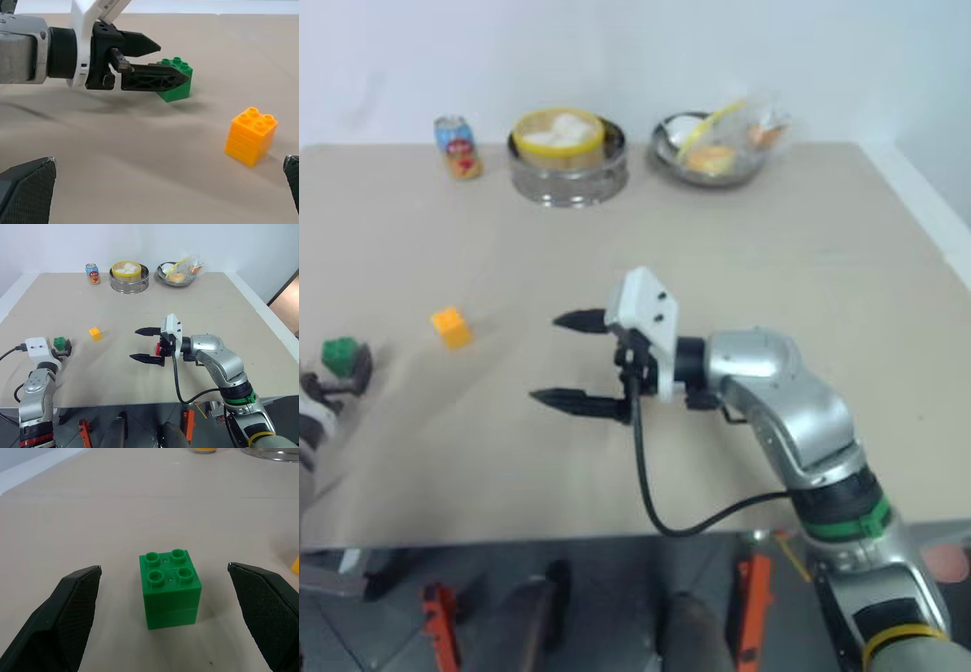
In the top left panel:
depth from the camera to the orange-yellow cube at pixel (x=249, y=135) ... 28.8cm
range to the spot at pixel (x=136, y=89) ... 34.2cm
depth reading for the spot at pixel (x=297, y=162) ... 9.6cm
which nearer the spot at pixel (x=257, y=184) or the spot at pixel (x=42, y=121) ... the spot at pixel (x=257, y=184)
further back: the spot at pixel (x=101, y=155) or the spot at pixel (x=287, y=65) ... the spot at pixel (x=287, y=65)
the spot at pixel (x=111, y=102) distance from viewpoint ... 36.6cm
